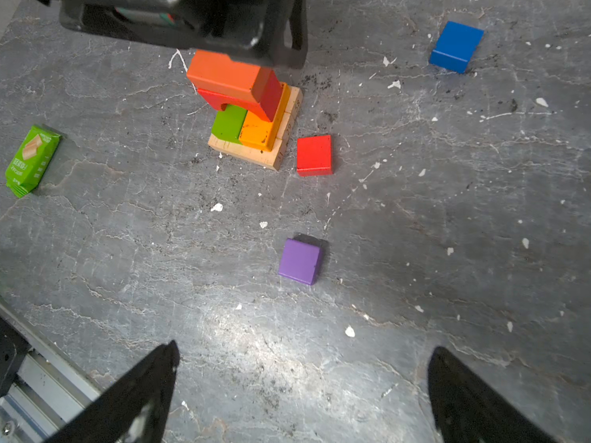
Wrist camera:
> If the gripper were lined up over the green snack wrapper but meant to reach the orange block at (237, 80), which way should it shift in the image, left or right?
right
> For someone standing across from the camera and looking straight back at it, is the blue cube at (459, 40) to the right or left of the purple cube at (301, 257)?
left
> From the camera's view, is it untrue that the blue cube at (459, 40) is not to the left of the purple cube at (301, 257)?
no
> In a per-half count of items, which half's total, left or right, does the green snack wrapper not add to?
right
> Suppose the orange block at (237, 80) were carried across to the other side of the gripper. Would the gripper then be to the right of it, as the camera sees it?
no
